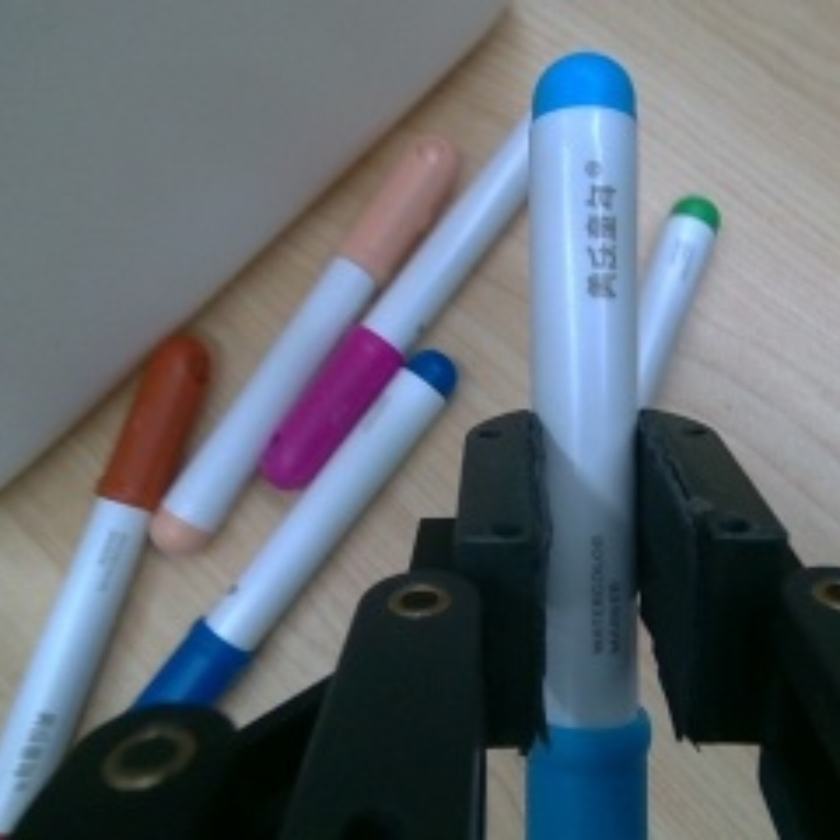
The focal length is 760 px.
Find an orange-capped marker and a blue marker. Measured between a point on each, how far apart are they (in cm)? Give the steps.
Orange-capped marker: at (40, 726), depth ≈ 18.1 cm
Blue marker: at (197, 673), depth ≈ 18.1 cm
Offset in the image plane ≈ 4.0 cm
Depth offset = 18.1 - 18.1 = 0.0 cm
Distance = √(offset in the image plane² + depth offset²) = √(4.0² + 0.0²) = 4.0 cm
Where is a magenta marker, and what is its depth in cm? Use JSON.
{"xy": [369, 355], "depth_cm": 19.9}
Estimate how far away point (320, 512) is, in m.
0.19
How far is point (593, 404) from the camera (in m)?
0.10
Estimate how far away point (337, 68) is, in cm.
18.0
